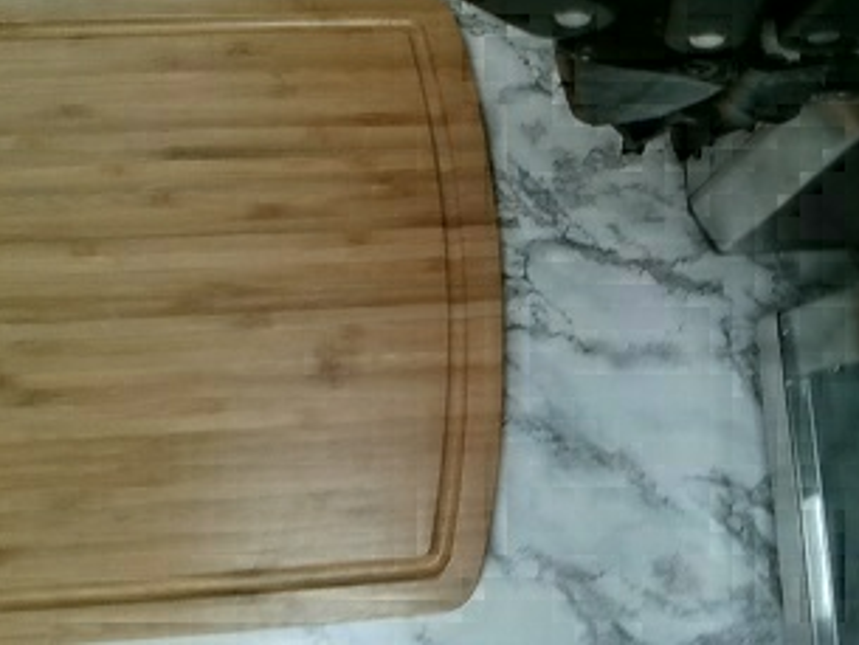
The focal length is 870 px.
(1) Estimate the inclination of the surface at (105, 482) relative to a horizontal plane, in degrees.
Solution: 1
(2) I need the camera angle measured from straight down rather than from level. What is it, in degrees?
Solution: 10
